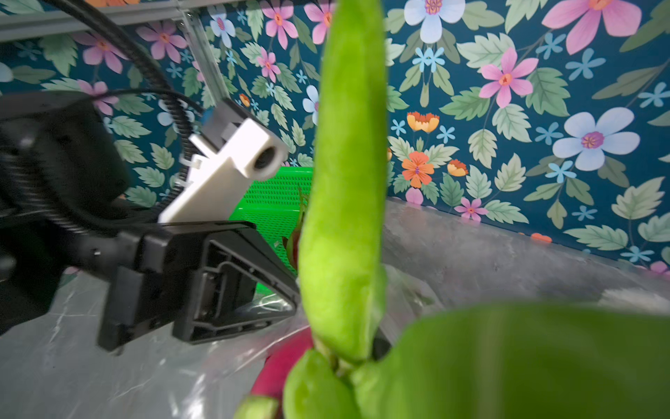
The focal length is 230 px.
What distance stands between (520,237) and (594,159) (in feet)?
0.535

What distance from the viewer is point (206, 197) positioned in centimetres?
15.2

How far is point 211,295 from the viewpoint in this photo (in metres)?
0.145

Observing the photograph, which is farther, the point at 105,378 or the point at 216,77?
the point at 216,77

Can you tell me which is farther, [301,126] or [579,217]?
[301,126]

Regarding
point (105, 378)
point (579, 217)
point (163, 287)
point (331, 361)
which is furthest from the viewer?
point (579, 217)

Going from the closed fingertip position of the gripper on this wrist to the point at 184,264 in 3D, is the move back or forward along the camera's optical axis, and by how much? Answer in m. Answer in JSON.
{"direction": "forward", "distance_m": 0.039}

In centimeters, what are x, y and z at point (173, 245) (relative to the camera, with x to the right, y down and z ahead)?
(-9.4, 2.1, 12.7)

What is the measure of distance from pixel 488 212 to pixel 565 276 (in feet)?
0.495

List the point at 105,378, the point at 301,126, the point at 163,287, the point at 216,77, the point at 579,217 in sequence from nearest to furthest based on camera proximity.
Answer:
1. the point at 163,287
2. the point at 105,378
3. the point at 579,217
4. the point at 301,126
5. the point at 216,77

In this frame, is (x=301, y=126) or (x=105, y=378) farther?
(x=301, y=126)

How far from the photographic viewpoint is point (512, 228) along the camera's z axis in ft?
1.538

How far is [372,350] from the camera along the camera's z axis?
7.5cm

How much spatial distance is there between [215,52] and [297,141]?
30.2 centimetres

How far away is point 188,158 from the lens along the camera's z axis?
6.51 inches

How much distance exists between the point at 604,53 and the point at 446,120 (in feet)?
0.652

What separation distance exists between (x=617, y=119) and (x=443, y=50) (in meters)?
0.249

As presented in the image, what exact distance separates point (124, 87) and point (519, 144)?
82.4 cm

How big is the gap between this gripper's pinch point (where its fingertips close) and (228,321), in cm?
9.3

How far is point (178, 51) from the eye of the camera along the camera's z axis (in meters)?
0.601

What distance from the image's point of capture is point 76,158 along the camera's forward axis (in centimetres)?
13.4

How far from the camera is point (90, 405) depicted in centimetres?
32.3

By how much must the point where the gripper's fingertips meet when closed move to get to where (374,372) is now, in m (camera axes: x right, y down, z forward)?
(0.008, -0.006, -0.029)

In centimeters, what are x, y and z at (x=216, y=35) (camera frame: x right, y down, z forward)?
(-32.8, -39.6, 59.1)

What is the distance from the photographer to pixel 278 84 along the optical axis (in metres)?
0.581

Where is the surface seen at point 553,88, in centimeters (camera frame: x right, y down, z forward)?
(29.3, -15.2, 33.1)

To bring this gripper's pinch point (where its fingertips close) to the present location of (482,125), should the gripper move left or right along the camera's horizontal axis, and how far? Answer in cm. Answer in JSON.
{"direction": "right", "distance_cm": 23.3}
